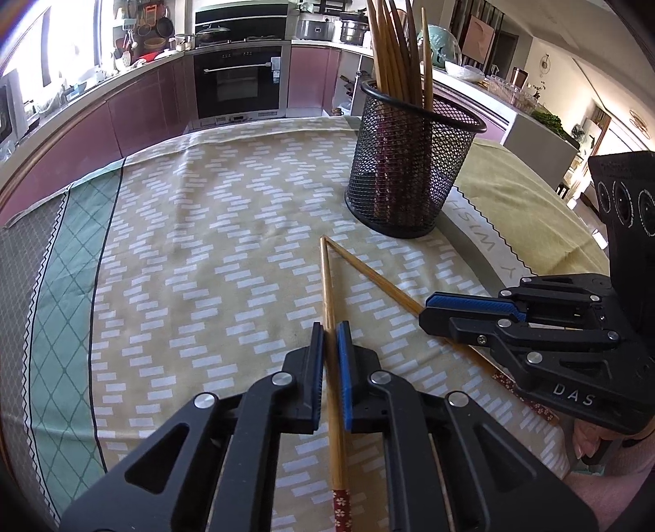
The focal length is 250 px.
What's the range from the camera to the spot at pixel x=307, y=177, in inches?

It's about 8.3 inches away.

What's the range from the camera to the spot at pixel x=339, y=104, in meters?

I'd say 1.693 meters.

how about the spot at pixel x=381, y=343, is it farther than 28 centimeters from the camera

no

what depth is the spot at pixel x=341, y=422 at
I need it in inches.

It's about 4.0 inches away.

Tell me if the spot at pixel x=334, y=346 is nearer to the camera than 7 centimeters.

no

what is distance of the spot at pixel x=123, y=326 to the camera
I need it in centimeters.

Its depth is about 11.0 centimeters.

